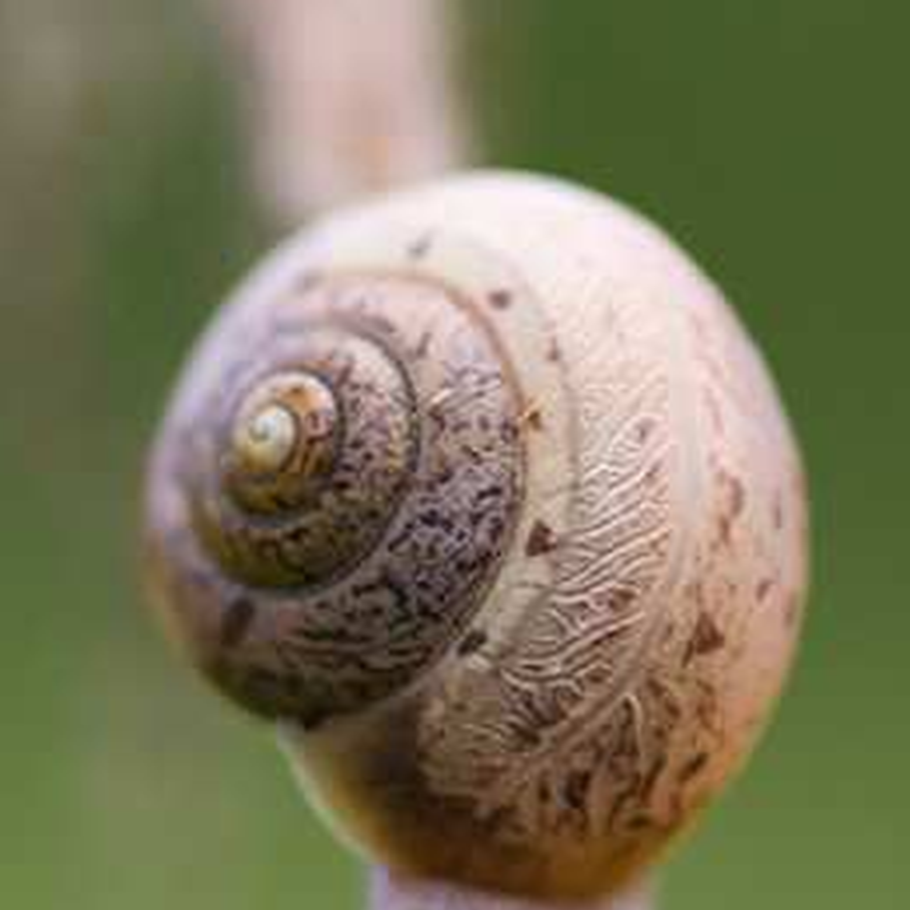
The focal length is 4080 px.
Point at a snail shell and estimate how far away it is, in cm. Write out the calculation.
Pixel: (484, 530)
Endpoints: (379, 201), (603, 887)
Span in pixels = sqrt((603 - 379)**2 + (887 - 201)**2) = 722 px
Real span ~ 1.3 cm
Distance = focal length * real span / span in pixels = 4080 * 1.3 / 722 = 7.3 cm
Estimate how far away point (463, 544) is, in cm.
7.5
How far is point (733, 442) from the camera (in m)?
0.076
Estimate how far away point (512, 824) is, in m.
0.076
